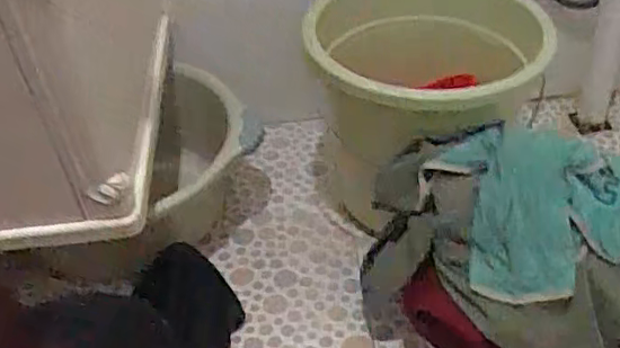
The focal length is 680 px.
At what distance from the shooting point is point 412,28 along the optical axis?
3.132 ft

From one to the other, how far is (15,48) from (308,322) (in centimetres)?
46.9

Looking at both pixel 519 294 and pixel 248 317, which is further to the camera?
pixel 248 317

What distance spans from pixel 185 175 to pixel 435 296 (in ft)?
1.67

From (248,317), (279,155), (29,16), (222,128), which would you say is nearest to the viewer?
(29,16)

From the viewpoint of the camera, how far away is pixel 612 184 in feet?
2.13

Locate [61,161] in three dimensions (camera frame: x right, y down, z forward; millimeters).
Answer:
(-232, -11, 662)

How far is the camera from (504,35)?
3.081 ft

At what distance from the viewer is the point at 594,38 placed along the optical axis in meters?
1.11

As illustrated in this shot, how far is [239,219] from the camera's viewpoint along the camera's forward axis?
1.02 meters

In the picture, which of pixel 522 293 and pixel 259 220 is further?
pixel 259 220

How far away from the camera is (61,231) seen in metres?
0.72

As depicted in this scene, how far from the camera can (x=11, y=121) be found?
623 mm

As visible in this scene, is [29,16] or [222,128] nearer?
[29,16]

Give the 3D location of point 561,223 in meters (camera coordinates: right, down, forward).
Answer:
(0.241, 0.048, 0.633)

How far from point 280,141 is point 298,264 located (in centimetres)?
24.0

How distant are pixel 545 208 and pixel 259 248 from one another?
452 mm

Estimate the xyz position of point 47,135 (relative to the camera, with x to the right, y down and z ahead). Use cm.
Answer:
(-23.6, -3.5, 64.2)

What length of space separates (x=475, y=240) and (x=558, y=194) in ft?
0.30

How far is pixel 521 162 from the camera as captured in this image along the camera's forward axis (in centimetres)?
67.4

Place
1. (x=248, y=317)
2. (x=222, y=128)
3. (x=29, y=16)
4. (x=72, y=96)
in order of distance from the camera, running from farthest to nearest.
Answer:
(x=222, y=128), (x=248, y=317), (x=72, y=96), (x=29, y=16)

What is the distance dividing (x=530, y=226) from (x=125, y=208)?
40.8cm

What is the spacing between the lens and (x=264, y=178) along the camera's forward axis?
105.8cm
